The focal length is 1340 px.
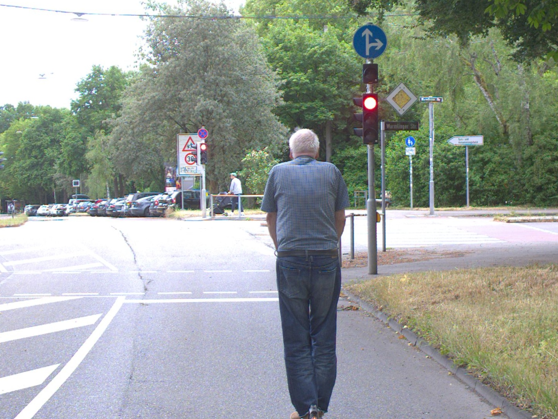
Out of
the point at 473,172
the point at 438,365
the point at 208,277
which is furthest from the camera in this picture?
the point at 473,172

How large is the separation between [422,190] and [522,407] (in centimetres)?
4952

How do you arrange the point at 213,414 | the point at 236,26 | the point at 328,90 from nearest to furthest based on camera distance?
1. the point at 213,414
2. the point at 236,26
3. the point at 328,90

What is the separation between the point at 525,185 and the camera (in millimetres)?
54202

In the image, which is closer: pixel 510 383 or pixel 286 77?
pixel 510 383

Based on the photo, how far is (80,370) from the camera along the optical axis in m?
11.7

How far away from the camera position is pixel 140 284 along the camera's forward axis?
864 inches

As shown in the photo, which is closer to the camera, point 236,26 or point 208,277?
point 208,277

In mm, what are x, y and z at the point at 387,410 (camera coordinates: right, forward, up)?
(759, 9371, -1397)

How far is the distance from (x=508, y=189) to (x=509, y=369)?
4635 cm

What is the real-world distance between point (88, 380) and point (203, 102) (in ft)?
167

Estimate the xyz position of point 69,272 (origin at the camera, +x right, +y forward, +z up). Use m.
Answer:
(-3.84, 24.58, -1.15)

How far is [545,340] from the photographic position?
10955 mm

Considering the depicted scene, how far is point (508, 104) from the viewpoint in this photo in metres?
54.3

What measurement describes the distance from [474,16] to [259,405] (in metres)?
18.4

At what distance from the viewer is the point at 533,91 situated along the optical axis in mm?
52126

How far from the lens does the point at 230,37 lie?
62741 millimetres

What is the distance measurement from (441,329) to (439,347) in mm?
666

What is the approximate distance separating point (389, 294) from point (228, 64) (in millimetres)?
46402

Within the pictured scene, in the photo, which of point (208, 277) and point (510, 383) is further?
point (208, 277)

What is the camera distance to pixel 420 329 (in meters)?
14.0

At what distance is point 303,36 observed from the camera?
7222 cm

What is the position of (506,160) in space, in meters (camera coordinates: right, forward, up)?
(9.27, 54.34, 2.00)
